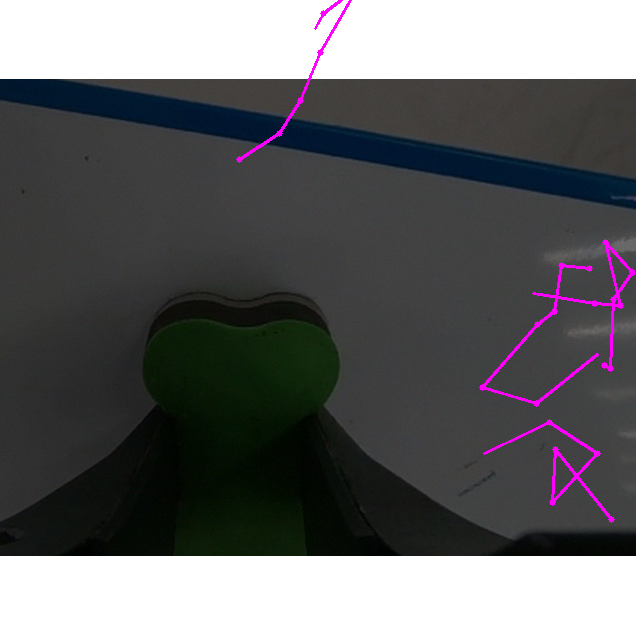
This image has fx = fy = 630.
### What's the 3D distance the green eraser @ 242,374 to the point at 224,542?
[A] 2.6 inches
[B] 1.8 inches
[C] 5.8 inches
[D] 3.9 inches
B

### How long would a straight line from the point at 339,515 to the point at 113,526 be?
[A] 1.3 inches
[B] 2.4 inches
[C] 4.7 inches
A

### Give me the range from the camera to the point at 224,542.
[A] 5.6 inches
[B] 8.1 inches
A

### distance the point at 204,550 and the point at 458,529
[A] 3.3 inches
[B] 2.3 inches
A

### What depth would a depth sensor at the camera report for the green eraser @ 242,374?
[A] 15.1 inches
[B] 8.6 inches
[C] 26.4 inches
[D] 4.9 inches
D

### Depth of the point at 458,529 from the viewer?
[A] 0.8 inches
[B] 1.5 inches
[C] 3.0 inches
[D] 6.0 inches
C

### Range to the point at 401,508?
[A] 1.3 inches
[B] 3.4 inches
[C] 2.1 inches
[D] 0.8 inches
B

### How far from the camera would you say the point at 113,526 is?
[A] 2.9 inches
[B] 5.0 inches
A

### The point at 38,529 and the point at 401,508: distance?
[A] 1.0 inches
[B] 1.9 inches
B

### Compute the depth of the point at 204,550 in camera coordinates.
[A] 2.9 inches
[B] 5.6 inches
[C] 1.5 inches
B

